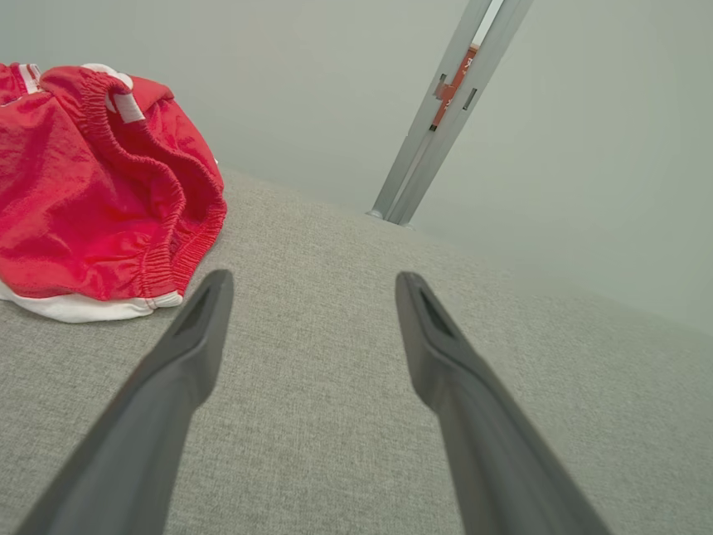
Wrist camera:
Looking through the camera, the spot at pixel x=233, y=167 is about 0.729m away.
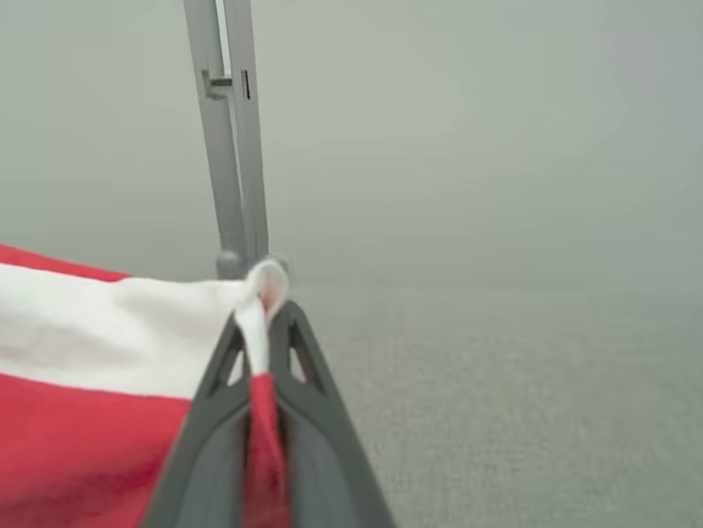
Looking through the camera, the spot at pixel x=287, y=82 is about 0.644m away.
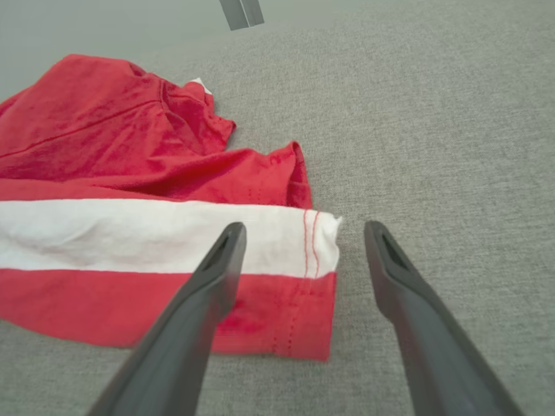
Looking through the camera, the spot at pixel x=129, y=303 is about 0.135m away.
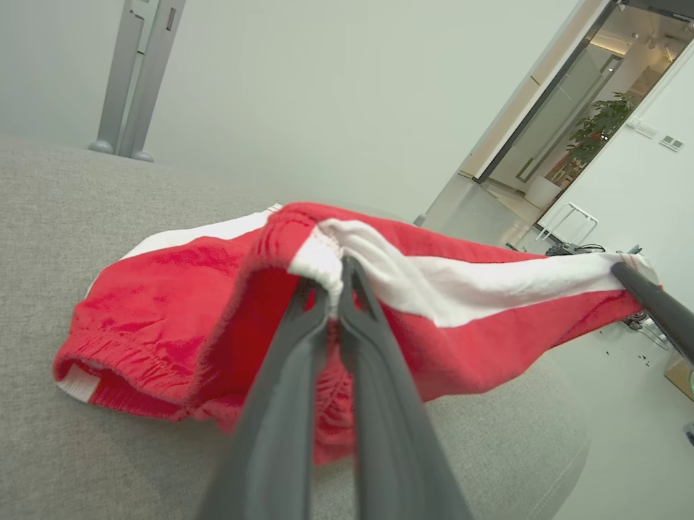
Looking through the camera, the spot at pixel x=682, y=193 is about 3.024m away.
